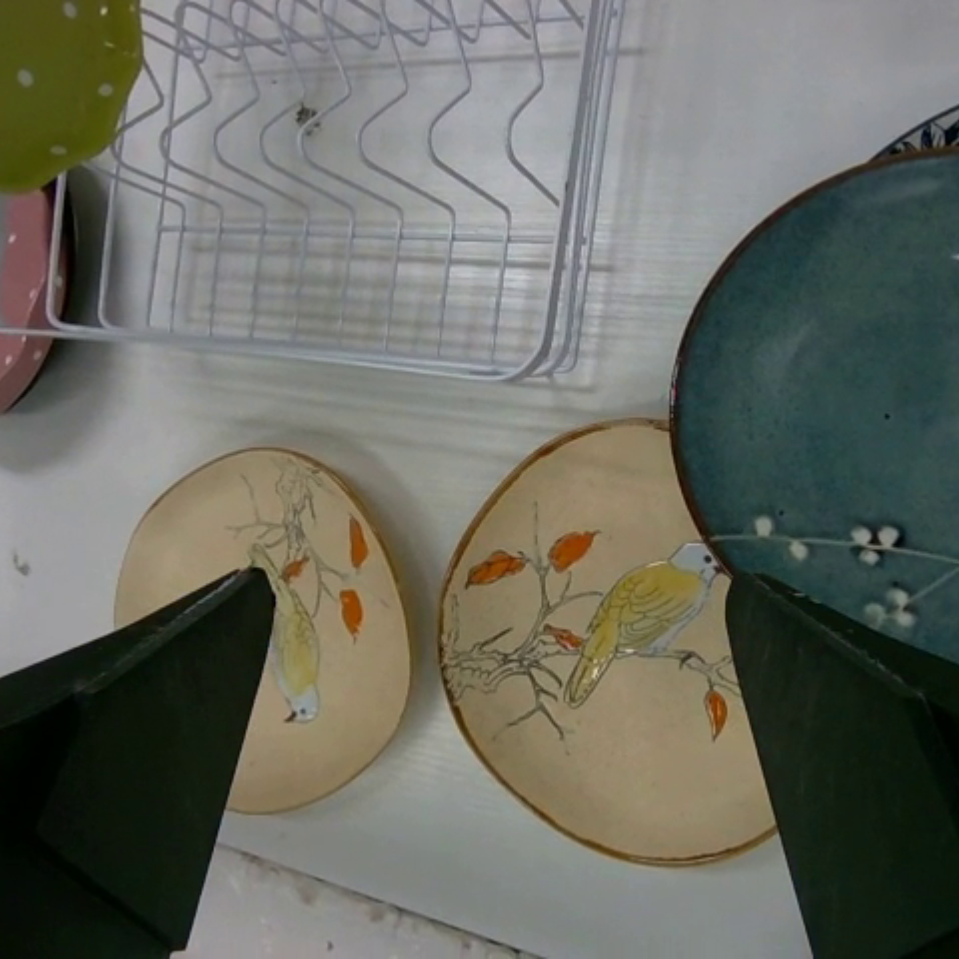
Question: how far is the hand from the teal bowl located at column 908, row 390 at the finger tips
Answer: From the end effector fingertips to the teal bowl located at column 908, row 390 it is 250 millimeters.

Question: How far from the tips of my gripper is the cream bird-print bowl located at column 588, row 670?
Answer: From the end effector fingertips to the cream bird-print bowl located at column 588, row 670 it is 249 millimeters.

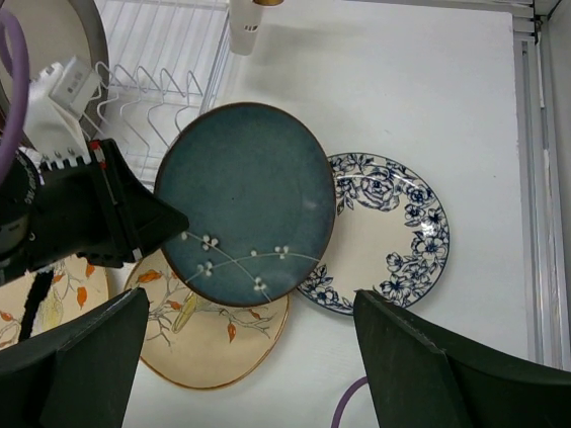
Question: how far is the hand from the dark teal bowl located at column 246, row 171 at the finger tips
Answer: From the end effector fingertips to the dark teal bowl located at column 246, row 171 it is 304 millimeters.

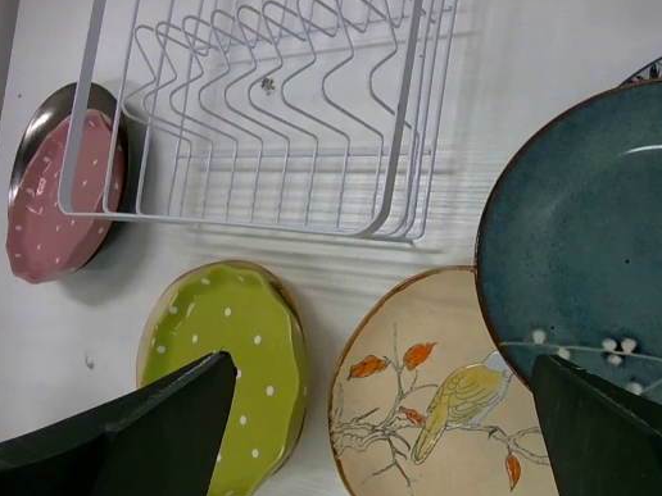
Question: how far is the hand from the cream bird-print bowl located at column 440, row 454 at the finger tips
Answer: From the end effector fingertips to the cream bird-print bowl located at column 440, row 454 it is 227 millimeters.

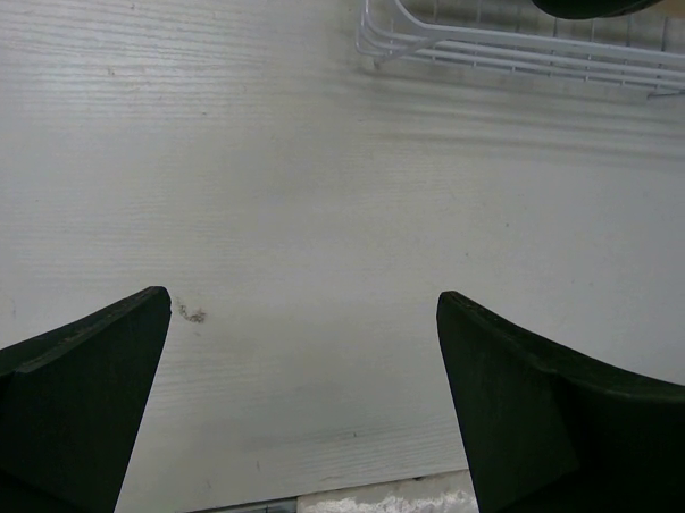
Question: how far is the hand from the dish rack located at column 565, row 44 at the finger tips
Answer: From the end effector fingertips to the dish rack located at column 565, row 44 it is 169 millimeters.

